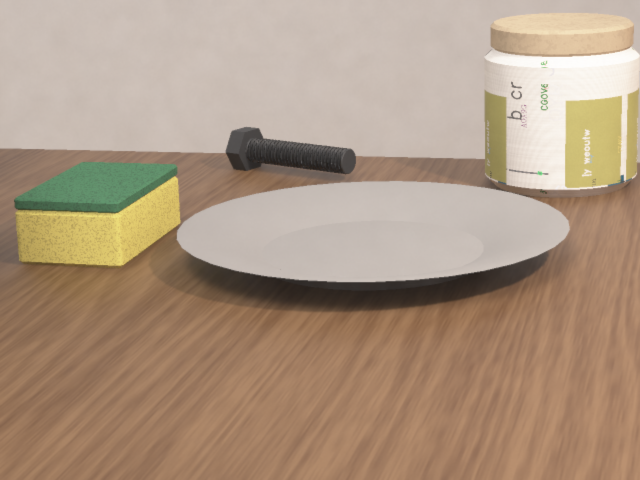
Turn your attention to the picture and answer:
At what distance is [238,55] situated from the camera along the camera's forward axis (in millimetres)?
3477

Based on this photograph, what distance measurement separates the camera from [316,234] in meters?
0.814

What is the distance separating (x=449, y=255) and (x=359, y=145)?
2.793 metres

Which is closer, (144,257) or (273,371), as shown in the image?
(273,371)

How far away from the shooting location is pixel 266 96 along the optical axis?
3.506m

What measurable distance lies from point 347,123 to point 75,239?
2777 mm

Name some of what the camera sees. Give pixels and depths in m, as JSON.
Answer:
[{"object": "bolt", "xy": [284, 154], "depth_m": 0.963}, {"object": "plate", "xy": [373, 233], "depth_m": 0.813}]

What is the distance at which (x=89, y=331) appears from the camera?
0.684 meters

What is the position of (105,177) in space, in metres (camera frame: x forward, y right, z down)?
(0.821, -0.113, -0.033)

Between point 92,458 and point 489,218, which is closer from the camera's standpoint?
point 92,458

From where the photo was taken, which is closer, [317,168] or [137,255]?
[137,255]

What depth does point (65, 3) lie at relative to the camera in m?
3.417

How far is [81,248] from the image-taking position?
0.779 metres

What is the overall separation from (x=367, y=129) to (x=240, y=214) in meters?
2.733

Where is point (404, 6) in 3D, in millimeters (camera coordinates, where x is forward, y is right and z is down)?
(3479, 188, -519)

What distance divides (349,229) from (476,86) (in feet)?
9.052

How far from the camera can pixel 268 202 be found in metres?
0.845

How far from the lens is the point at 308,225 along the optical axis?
830 mm
